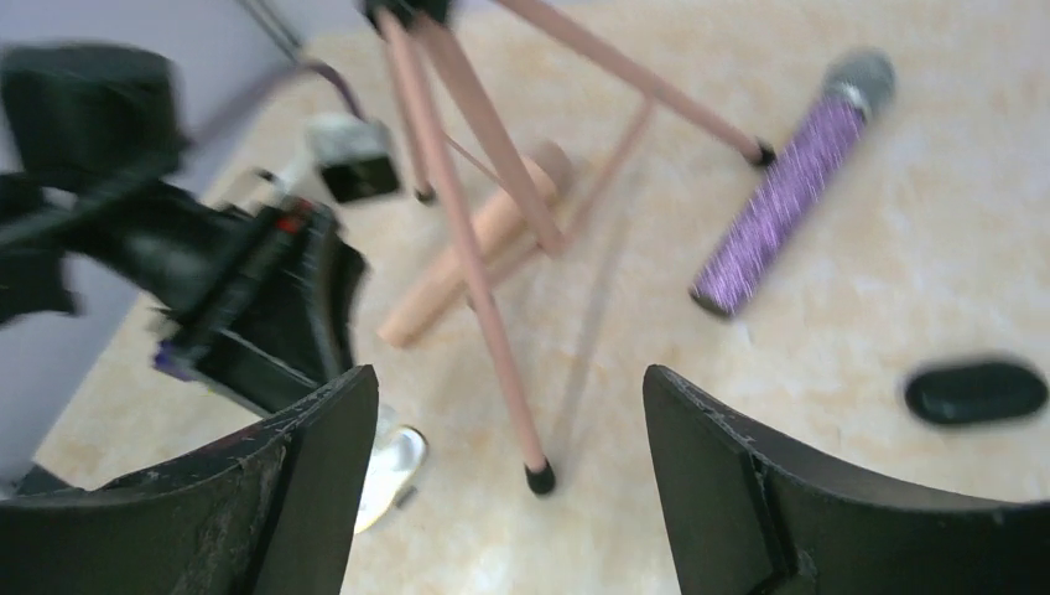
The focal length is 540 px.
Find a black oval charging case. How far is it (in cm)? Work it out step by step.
Position in the image: (973, 391)
Opposite edges: (972, 360), (981, 423)
Span in pixels = √((981 - 972)² + (423 - 360)²) = 64 px
Actual span ≈ 3.6 cm
Depth = focal length × actual span / span in pixels = 540 × 3.6 / 64 = 30.4 cm
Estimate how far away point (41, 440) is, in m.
0.670
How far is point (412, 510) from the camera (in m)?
0.413
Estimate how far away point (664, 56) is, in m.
0.545
